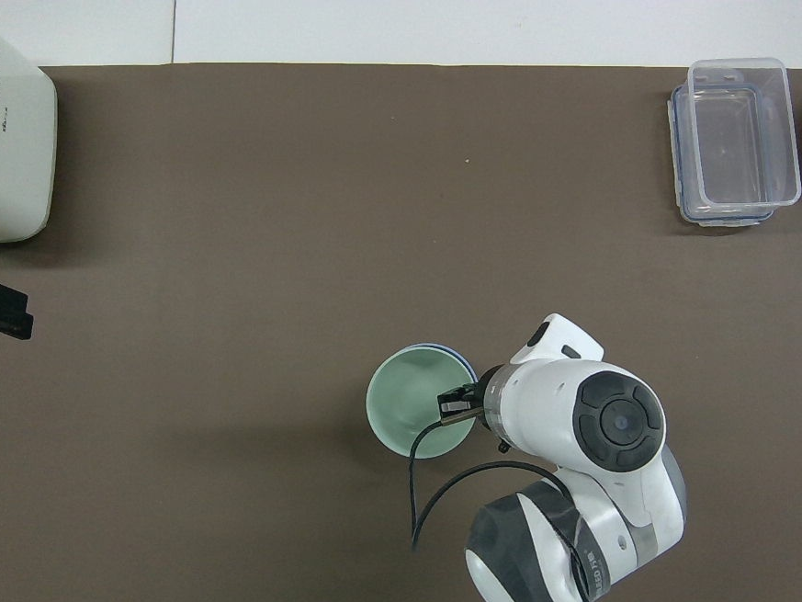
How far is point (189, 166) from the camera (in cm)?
88.3
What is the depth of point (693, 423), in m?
0.842
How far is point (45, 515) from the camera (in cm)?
82.8
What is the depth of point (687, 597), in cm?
81.8
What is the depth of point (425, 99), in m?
0.894
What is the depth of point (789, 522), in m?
0.831
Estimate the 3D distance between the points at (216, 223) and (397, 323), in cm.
29.0
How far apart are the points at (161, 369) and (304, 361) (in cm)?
19.2
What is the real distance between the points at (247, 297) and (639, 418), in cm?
59.8
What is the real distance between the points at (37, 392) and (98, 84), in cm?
44.3
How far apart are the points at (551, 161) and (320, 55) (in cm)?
36.4
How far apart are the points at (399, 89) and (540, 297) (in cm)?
35.7
